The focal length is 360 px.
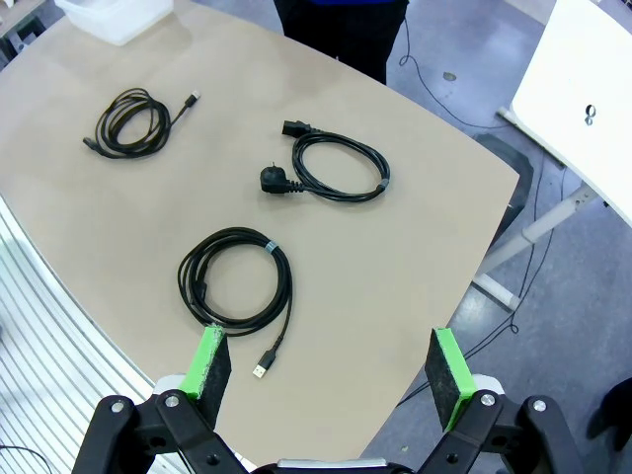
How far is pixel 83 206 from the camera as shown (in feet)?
1.59

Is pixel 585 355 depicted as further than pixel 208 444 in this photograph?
Yes

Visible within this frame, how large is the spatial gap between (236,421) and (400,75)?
6.331 feet

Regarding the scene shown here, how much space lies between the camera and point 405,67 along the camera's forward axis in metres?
1.85

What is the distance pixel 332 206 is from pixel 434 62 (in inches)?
73.49

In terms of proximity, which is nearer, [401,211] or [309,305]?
[309,305]

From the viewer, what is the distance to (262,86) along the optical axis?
1.889 ft

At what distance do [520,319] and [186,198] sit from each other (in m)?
1.45

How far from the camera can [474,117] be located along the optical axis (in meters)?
1.74

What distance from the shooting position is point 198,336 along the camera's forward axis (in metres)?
0.43

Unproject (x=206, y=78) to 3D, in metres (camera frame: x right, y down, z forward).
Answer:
(-0.200, -0.302, 0.580)

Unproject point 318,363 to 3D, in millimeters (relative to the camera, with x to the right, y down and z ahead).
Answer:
(2, 148, 427)

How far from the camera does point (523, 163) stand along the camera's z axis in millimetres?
1131

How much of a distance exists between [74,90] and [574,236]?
2092 mm

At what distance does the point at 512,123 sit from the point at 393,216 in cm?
173.2

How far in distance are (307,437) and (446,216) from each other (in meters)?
0.36

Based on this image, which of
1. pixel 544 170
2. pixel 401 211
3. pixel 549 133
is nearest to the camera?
pixel 401 211

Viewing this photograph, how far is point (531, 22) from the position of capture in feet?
7.39

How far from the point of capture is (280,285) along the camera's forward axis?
0.44 m

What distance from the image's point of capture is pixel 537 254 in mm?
1474

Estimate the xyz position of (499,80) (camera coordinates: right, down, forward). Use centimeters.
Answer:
(115.3, -103.8, 188.2)

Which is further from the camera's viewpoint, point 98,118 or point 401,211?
point 98,118

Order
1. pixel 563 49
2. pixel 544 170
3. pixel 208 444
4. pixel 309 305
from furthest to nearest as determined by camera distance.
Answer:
pixel 544 170, pixel 563 49, pixel 309 305, pixel 208 444
